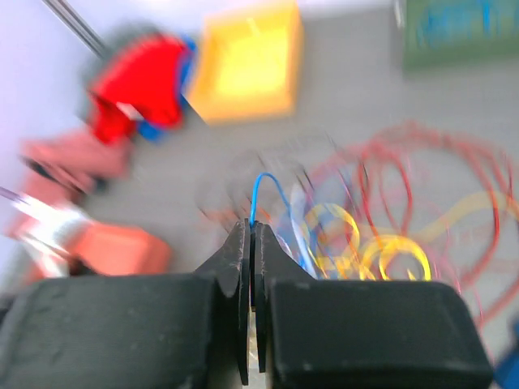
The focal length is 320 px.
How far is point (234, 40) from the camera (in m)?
0.645
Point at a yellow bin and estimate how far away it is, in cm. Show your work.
Pixel: (246, 73)
Endpoints: (195, 70), (300, 57)
Size in the image = √((300 − 195)² + (70 − 57)²) = 106 px
Real size ≈ 19.2 cm
Depth = focal length × real size ÷ size in the image = 320 × 19.2 ÷ 106 = 58.0 cm
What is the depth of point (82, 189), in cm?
57.6
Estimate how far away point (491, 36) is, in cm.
40.0
